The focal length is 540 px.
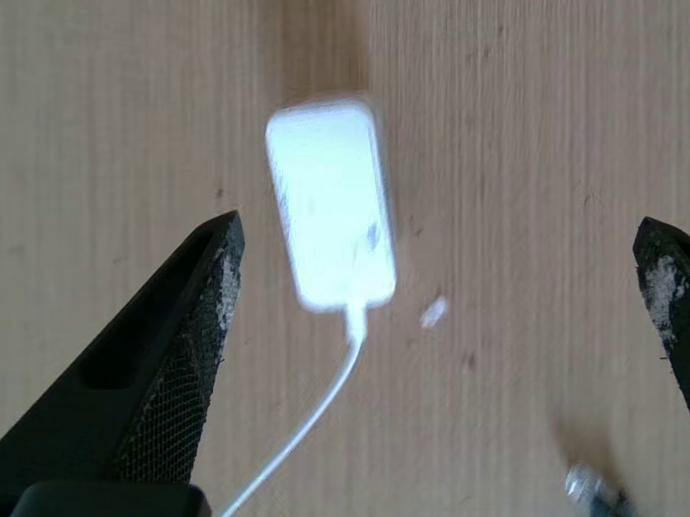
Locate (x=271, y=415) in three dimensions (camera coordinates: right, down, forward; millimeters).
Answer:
(-30, 66, 230)

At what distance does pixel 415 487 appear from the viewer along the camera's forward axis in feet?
0.71

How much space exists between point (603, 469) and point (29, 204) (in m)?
0.27

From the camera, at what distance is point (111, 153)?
0.25 m

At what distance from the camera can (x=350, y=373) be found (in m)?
0.22

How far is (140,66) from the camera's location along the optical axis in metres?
0.24

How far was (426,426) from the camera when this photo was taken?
21.6 cm

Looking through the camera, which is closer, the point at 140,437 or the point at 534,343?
the point at 140,437

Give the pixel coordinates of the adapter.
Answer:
(332,202)

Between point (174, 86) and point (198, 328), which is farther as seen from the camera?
point (174, 86)

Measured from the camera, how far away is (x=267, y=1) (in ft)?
0.76

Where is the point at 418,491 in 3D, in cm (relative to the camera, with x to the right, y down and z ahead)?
(3.0, 9.5, 21.7)

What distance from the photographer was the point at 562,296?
0.20 meters

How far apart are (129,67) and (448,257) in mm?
161

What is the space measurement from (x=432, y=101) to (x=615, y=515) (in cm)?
17.8

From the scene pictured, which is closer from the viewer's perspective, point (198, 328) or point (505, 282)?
point (198, 328)

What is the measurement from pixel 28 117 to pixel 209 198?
93 millimetres

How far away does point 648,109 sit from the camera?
0.649 ft
